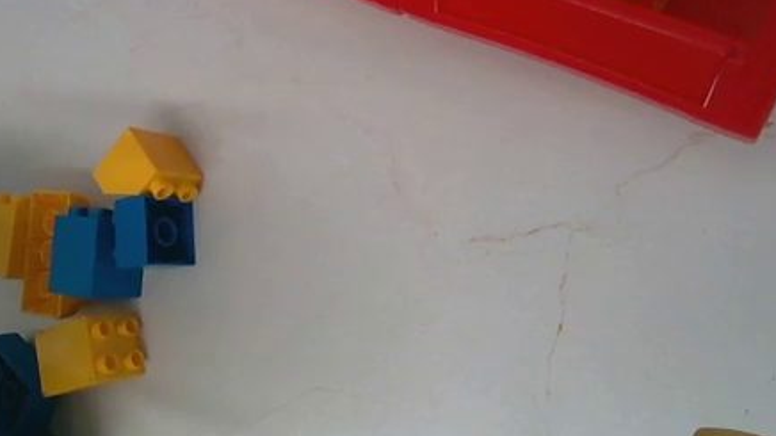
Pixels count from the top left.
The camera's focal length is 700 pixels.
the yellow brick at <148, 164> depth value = 308 millimeters.
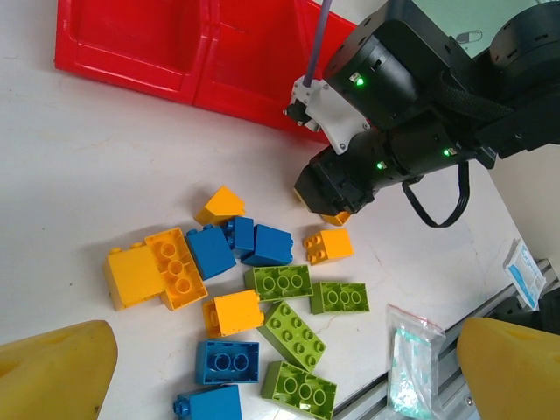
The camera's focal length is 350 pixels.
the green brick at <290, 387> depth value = 300 millimeters.
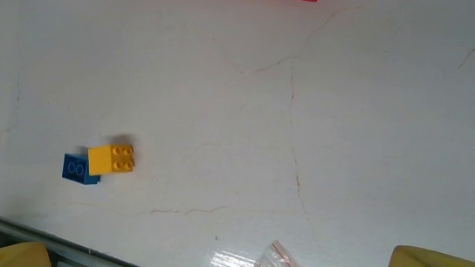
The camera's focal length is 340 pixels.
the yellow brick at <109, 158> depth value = 380 millimeters.
